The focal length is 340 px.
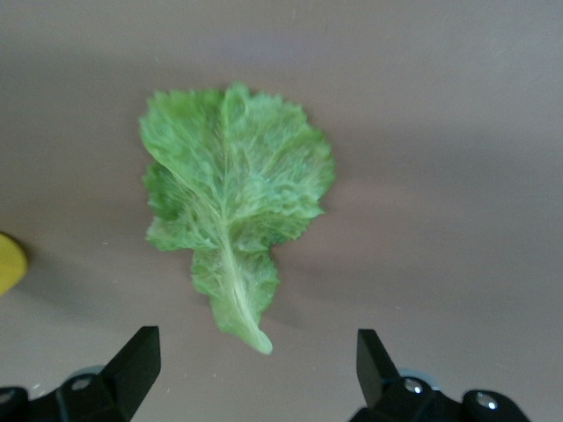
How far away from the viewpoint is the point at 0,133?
21.1cm

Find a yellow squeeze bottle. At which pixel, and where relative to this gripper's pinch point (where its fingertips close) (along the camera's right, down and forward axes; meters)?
(10, 262), offset (-0.180, -0.025, 0.071)

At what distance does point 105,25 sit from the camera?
0.184 meters

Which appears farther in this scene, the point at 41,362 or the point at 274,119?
the point at 41,362

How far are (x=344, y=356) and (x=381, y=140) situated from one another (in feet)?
0.589

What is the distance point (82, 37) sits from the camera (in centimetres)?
18.7

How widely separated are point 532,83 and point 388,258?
5.25 inches

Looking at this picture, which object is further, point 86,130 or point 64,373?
point 64,373

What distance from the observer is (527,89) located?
0.625ft

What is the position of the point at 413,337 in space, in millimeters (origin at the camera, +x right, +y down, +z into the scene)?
(103, 99, 269)

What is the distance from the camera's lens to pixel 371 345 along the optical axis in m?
0.130

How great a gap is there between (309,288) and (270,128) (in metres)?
0.123

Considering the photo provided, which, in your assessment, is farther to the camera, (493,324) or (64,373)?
(64,373)

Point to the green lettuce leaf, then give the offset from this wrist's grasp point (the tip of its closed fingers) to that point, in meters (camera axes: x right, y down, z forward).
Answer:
[233, 201], offset (-0.019, -0.066, 0.036)

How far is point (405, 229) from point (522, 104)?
0.099m

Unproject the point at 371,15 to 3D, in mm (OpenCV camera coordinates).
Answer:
(46, -104, 178)

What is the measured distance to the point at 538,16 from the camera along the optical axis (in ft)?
0.577

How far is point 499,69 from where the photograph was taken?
18.6cm

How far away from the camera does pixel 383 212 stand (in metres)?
0.224
